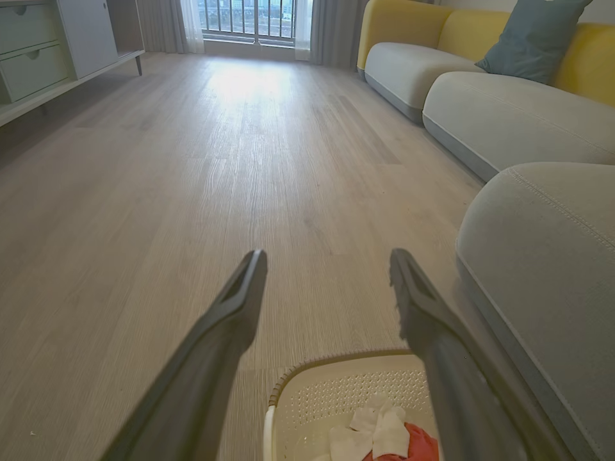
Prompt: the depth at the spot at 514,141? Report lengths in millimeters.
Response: 1036 mm

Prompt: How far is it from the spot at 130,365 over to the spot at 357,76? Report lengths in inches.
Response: 115.0 in

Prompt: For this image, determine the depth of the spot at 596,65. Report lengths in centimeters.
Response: 120.5 cm

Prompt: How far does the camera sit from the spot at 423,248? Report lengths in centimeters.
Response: 90.1 cm

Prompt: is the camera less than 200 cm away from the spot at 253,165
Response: yes

